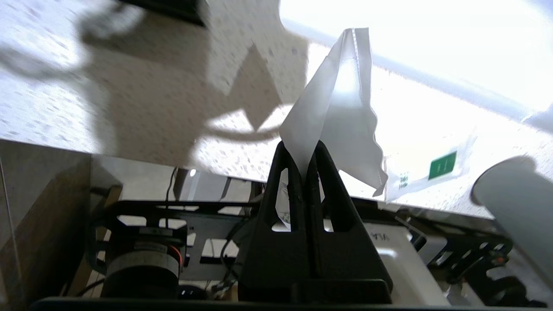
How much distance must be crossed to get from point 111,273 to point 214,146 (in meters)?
0.228

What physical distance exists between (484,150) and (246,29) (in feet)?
0.899

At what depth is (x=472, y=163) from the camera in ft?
1.004

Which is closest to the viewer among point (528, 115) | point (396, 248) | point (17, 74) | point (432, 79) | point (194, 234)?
point (17, 74)

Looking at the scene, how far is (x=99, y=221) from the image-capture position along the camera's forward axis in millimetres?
346

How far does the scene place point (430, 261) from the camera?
1.817 ft

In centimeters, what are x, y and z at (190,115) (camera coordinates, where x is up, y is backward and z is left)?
(3.4, -21.3, 6.6)

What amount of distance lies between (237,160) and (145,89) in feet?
0.299

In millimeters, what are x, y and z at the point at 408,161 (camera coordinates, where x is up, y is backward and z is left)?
(-2, -280, -129)

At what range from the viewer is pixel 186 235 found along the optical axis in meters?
0.388

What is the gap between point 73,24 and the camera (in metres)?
0.164

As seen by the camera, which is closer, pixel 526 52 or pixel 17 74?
pixel 17 74

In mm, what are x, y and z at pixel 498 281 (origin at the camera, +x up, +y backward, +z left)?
(-238, -551, -432)

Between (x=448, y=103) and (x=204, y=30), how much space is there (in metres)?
0.215

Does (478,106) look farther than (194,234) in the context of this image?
No

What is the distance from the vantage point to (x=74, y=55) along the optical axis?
0.570ft

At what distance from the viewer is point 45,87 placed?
18.1 cm

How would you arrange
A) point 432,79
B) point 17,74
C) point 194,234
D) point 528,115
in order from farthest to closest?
point 194,234 > point 528,115 > point 432,79 > point 17,74

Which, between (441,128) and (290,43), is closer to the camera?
(290,43)

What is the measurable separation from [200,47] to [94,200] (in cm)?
132.8

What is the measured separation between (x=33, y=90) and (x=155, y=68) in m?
0.078

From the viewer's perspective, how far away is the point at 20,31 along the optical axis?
0.161 meters

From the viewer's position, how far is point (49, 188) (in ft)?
2.585
